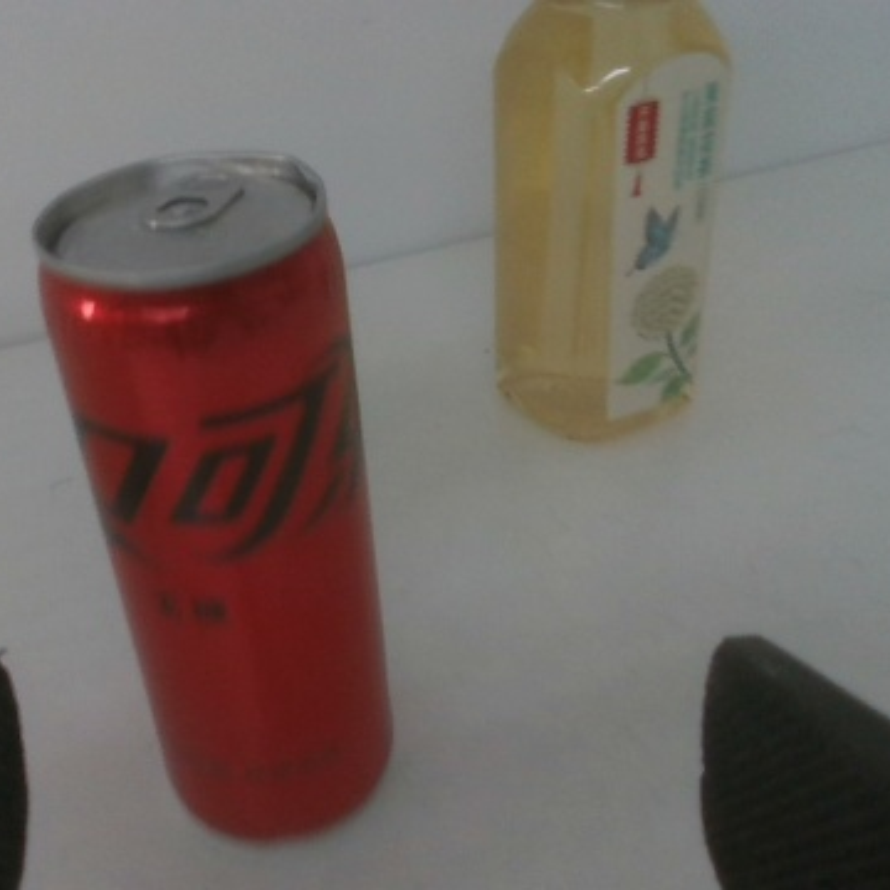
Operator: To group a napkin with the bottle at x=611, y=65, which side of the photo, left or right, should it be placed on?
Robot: right
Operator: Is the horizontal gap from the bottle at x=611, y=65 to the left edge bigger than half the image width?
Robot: yes
